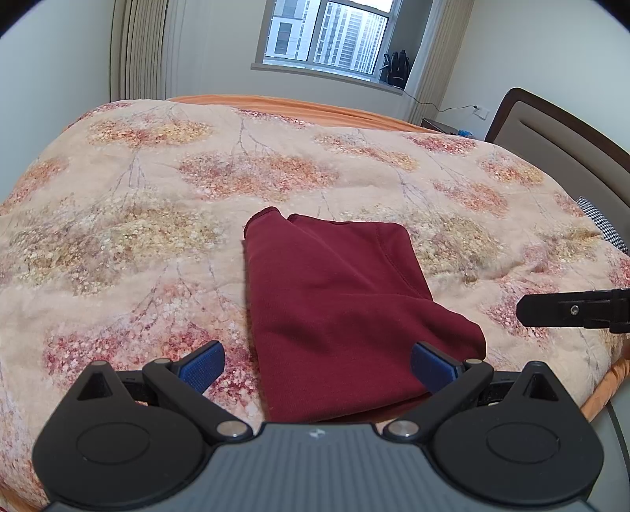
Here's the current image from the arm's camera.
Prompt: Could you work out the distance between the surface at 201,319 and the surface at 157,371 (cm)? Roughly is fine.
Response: About 18cm

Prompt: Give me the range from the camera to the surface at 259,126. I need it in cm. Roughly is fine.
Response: About 58cm

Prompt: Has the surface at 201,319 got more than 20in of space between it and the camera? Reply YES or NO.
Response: NO

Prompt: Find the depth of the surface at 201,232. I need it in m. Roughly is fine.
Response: About 0.33m

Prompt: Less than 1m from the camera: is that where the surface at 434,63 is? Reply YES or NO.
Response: NO

